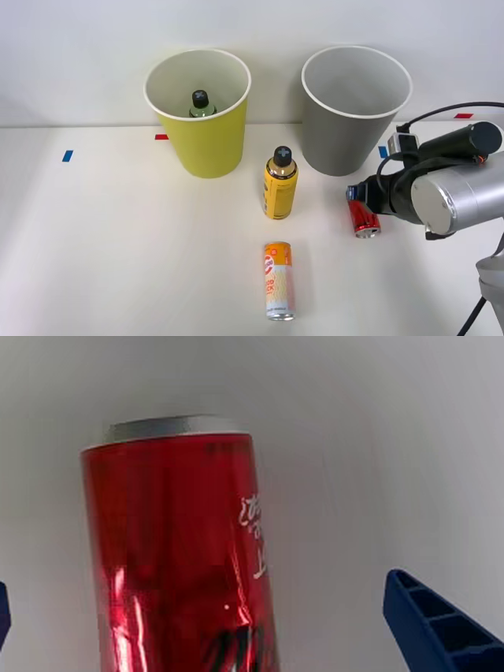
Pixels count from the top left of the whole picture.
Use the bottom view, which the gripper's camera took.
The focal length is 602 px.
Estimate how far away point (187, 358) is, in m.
0.217
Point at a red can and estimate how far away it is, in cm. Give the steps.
Location: (187, 627)
Edge pixels: (100, 630), (272, 615)
Span in pixels = √((272 − 100)² + (630 − 615)²) = 173 px
Actual span ≈ 4.8 cm
Distance from the camera = focal length × actual span ÷ span in pixels = 602 × 4.8 ÷ 173 = 16.7 cm
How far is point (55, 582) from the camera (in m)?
0.211
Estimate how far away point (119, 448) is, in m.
0.163
